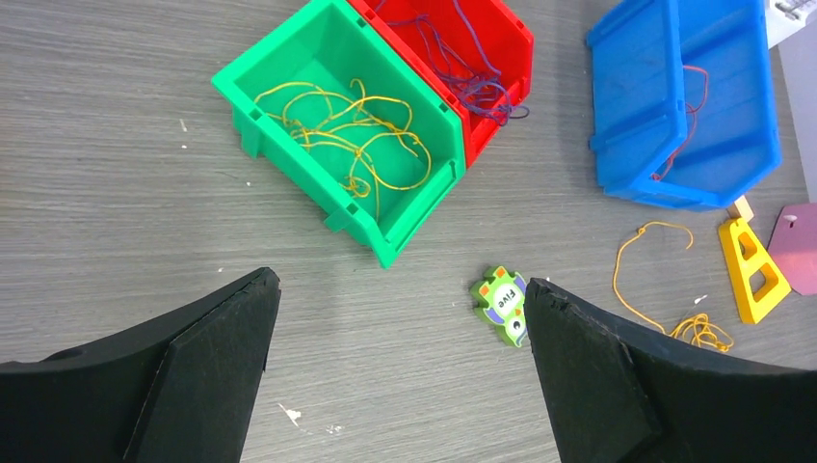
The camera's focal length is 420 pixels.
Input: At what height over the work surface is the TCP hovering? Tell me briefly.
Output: The drop is 21.4 cm.
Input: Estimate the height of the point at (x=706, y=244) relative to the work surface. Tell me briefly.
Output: Its height is 0.0 cm.
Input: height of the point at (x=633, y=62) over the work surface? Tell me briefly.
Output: It's 6.3 cm up.
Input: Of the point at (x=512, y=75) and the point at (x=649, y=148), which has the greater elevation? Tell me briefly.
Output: The point at (x=649, y=148) is higher.
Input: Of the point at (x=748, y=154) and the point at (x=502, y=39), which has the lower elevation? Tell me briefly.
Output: It's the point at (x=502, y=39).
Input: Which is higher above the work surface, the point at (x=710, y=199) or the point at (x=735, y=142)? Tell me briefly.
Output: The point at (x=735, y=142) is higher.
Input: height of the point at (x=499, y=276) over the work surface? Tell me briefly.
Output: It's 1.8 cm up.
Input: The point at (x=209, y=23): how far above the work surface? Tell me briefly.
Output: It's 0.0 cm up.
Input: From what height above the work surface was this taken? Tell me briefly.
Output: It's 35.5 cm up.
